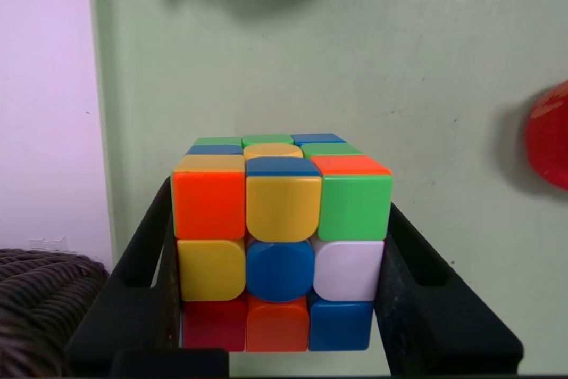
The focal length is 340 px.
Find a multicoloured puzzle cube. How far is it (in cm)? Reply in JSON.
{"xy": [281, 196], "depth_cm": 9.4}
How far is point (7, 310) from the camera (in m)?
0.128
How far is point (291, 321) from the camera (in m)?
0.108
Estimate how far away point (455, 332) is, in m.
0.070
